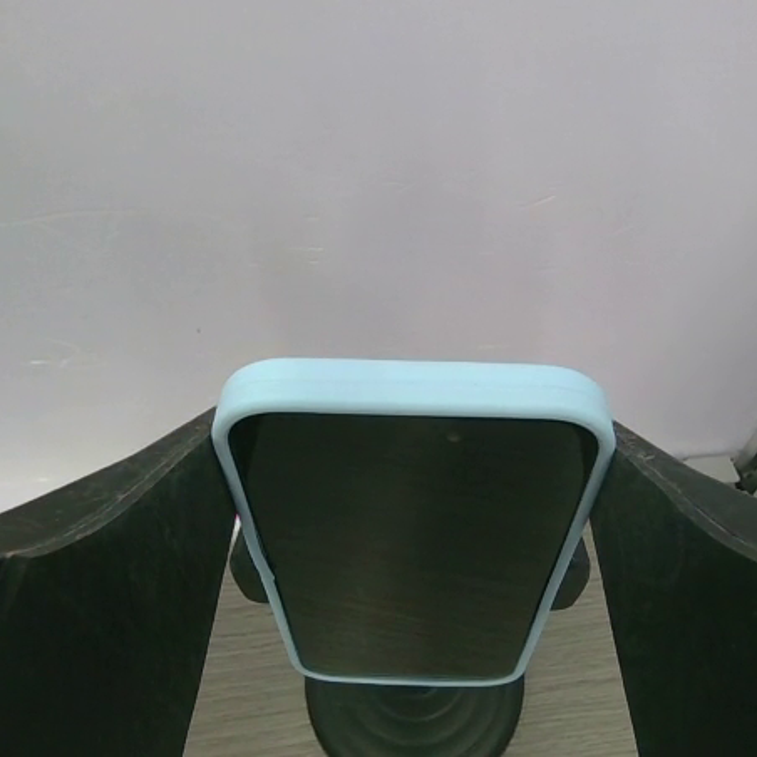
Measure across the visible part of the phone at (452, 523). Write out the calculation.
Physical span ≈ 7.2 cm
Opposite edges: (241, 519), (583, 526)
Span in the image = √((583 - 241)² + (526 - 519)²) = 342 px
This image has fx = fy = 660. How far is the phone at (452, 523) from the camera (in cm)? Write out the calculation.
Distance = focal length × physical span / span in the image = 660 × 7.2 / 342 = 13.9 cm
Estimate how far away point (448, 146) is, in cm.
26.0
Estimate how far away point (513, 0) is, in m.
0.222
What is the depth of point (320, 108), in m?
0.241
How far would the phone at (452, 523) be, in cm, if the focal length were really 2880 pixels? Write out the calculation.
Distance = focal length × physical span / span in the image = 2880 × 7.2 / 342 = 60.6 cm
